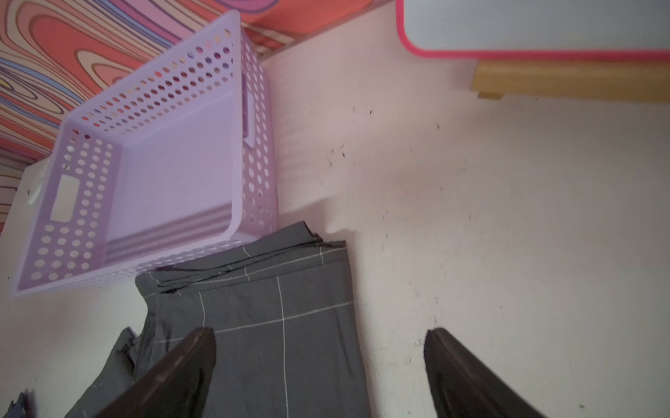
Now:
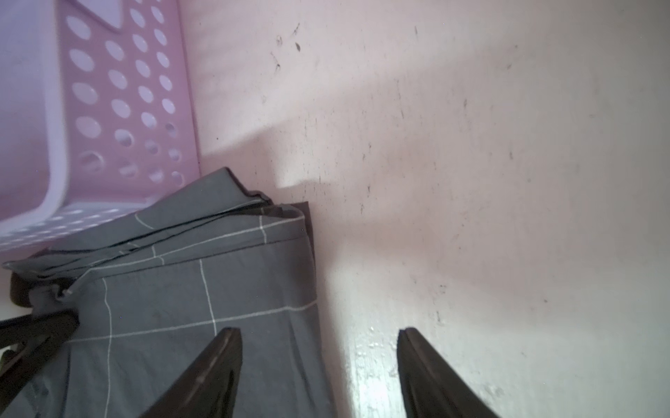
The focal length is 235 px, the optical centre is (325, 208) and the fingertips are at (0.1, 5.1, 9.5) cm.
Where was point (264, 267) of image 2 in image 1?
[321, 279]
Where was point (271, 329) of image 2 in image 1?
[324, 321]
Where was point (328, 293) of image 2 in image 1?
[360, 304]
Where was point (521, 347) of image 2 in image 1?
[490, 339]
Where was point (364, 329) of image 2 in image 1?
[386, 329]
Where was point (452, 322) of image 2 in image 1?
[444, 323]
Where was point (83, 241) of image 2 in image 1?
[199, 263]
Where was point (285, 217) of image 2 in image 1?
[336, 247]
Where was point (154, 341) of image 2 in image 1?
[238, 335]
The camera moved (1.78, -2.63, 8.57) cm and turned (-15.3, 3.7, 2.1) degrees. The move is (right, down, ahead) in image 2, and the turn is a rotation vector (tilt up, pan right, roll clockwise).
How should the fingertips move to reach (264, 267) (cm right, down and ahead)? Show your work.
Match in image 1: (321, 279)
Lens distortion: small
Without the rotation = (321, 279) rotated by (15.3, -3.7, -2.1) degrees = (308, 215)
Disparity in y = 215 - 267 = -52 px
Pixels from centre = 215 - 208 = 7 px
Depth = (focal length * move down - pixels from centre * move ahead) / disparity = (235 * (-2.63) - 7 * 8.57) / (-52) = (-618.05 - 59.99) / (-52) = -678.04 / (-52) = 13.0 cm
Right of the camera ≈ -3.4 cm
Down from the camera ≈ 3.0 cm
Offset = (right, down, depth) - fingertips = (-3.4, 3.0, 13.0) - (0.1, 5.1, 9.5) = (-3.5, -2.1, 3.5) cm
Between the fingers? no
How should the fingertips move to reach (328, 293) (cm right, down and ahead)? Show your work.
Match in image 1: (360, 304)
Lens distortion: small
Without the rotation = (360, 304) rotated by (15.3, -3.7, -2.1) degrees = (345, 235)
Disparity in y = 235 - 293 = -58 px
Pixels from centre = 235 - 208 = 27 px
Depth = (focal length * move down - pixels from centre * move ahead) / disparity = (235 * (-2.63) - 27 * 8.57) / (-58) = (-618.05 - 231.39) / (-58) = -849.44 / (-58) = 14.6 cm
Right of the camera ≈ 0.2 cm
Down from the camera ≈ 4.9 cm
Offset = (right, down, depth) - fingertips = (0.2, 4.9, 14.6) - (0.1, 5.1, 9.5) = (0.1, -0.2, 5.1) cm
Between the fingers? no
